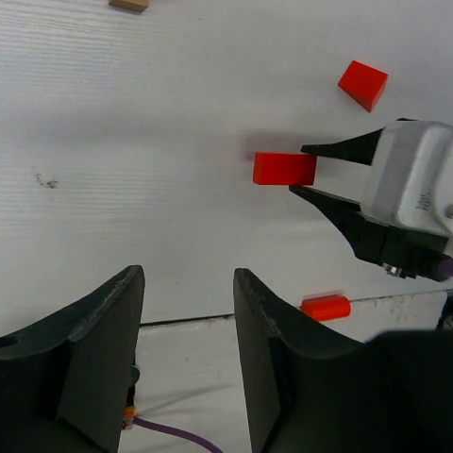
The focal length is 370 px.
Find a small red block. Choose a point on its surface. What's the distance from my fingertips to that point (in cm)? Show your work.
Where the fingertips would meet: at (188, 274), depth ≈ 14.9 cm
Small red block: at (363, 82), depth ≈ 32.2 cm
Ahead = object depth - fingertip depth = 32.2 - 14.9 = 17.3 cm
Right of the fingertips ≈ 14.8 cm
Down from the fingertips ≈ -14.9 cm
Total distance = √(ahead² + right² + down²) = √(17.3² + 14.8² + (-14.9)²) = 27.2 cm
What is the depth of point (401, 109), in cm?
36.1
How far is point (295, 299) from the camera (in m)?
0.41
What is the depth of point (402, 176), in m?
0.19
